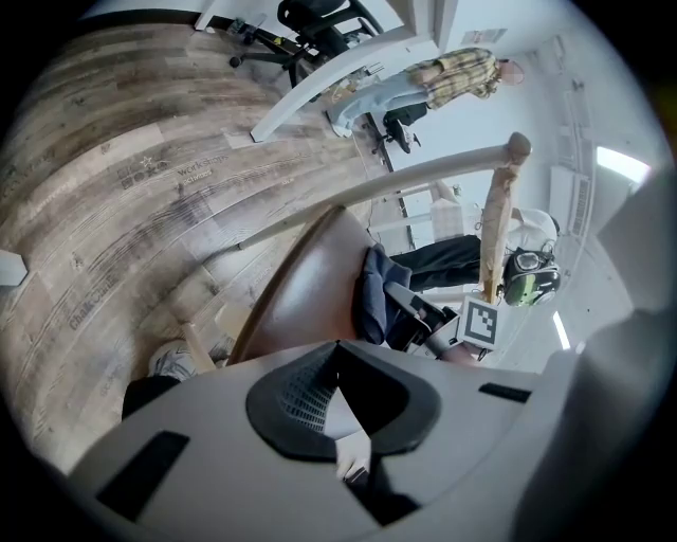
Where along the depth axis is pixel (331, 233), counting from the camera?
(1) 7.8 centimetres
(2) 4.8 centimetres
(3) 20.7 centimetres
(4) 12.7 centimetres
3
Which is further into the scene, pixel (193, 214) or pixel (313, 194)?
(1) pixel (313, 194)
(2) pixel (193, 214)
1
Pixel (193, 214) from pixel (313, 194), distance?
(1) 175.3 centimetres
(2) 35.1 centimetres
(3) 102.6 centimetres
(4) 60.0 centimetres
4
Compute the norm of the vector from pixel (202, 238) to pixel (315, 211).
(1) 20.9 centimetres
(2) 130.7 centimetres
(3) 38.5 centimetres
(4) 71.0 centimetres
3
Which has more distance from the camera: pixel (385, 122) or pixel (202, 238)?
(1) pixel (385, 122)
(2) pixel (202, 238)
1
